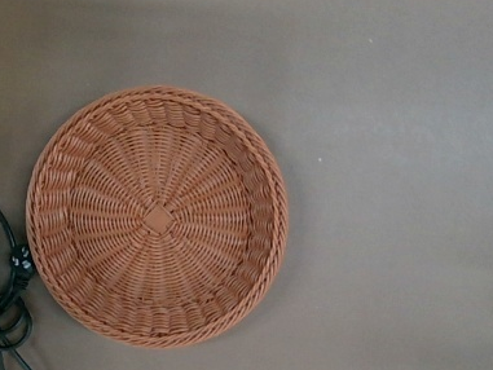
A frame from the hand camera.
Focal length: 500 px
Set the gripper width for the basket located at column 155, row 206: how wide is it? (Unit: centimetres)
28.8 centimetres
